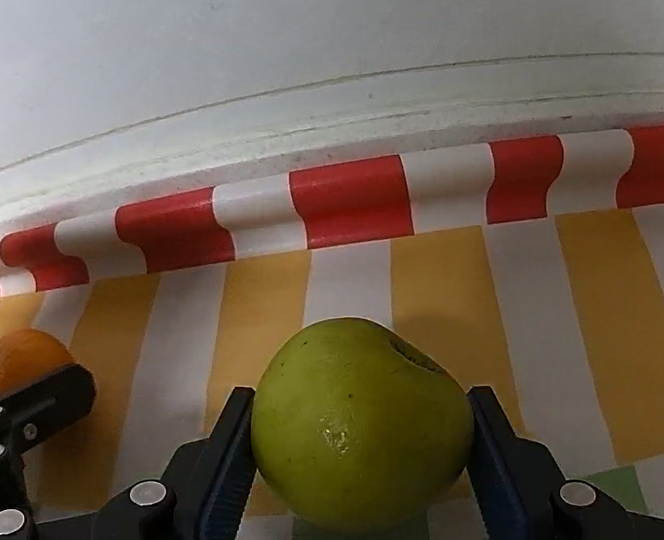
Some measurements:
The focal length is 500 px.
The image puts the point at (626,433) at a depth of thirteen centimetres.
Looking at the point at (306,462) and the point at (51,516), the camera sits closer to the point at (306,462).
The camera sees the point at (494,323) at a depth of seventeen centimetres.
As the crow flies, the point at (626,433) to the point at (51,516) is nineteen centimetres.
The straight-line distance between the point at (152,407) and the point at (306,462) is ten centimetres.
